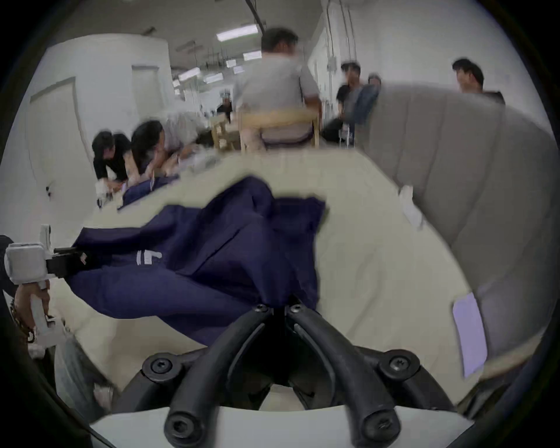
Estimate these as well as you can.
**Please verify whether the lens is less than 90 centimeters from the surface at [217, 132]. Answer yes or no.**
No

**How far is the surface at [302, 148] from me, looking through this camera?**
85.5 centimeters

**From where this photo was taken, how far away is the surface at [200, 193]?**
55.7 centimeters

